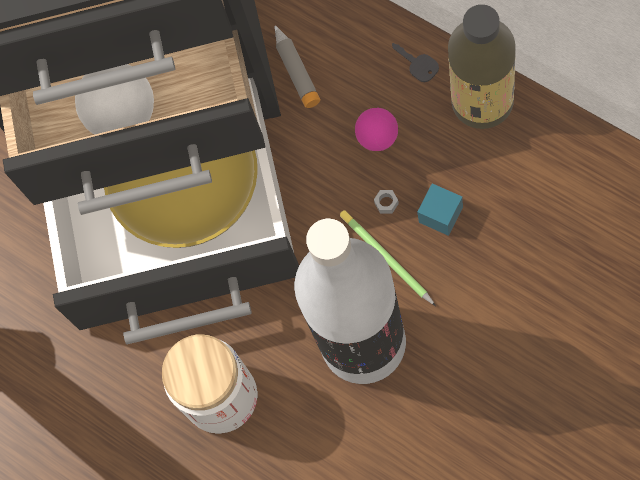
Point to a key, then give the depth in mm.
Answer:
(419, 64), 1392 mm

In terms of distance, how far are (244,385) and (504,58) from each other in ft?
1.156

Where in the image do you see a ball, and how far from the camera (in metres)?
[115,104], 1.230 metres

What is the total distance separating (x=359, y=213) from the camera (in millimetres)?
1357

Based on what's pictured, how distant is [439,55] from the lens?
1396 millimetres

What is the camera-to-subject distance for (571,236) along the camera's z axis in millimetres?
1328

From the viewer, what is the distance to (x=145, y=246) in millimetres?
1357

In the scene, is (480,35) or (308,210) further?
(308,210)

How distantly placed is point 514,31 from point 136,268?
2.999 feet

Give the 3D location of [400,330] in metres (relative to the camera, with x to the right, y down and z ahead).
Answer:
(0.068, 0.076, 1.247)

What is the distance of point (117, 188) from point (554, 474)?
466 millimetres

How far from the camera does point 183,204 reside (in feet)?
4.465

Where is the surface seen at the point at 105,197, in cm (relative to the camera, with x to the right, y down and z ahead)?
(-17.7, -3.5, 122.4)

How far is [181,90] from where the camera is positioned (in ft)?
4.251

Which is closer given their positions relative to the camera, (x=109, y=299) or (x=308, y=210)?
(x=109, y=299)

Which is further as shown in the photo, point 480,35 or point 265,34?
point 265,34

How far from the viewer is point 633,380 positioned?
128.2 centimetres

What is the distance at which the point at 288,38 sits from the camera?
4.619ft

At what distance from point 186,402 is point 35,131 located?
282mm
